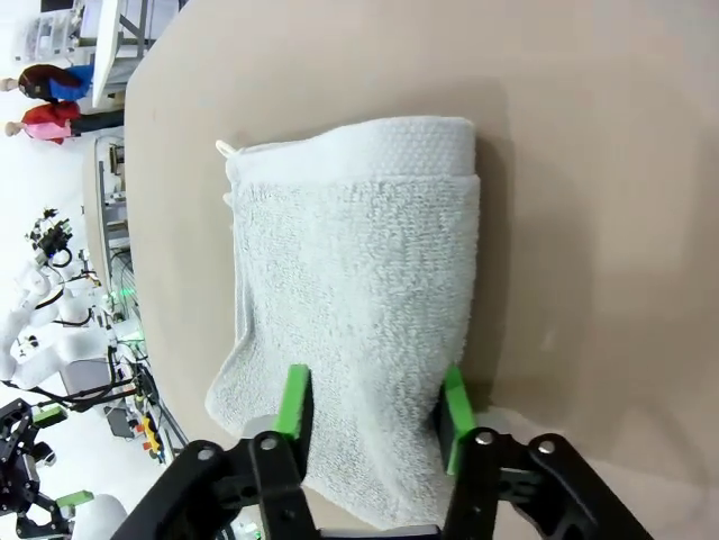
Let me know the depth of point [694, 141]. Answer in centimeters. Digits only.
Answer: 7.9
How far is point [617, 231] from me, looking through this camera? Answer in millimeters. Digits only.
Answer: 102
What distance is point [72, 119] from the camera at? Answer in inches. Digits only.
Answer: 130.0
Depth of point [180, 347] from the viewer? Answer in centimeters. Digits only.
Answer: 48.5
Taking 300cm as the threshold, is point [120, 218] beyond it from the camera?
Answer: no
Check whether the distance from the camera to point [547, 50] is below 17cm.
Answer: yes
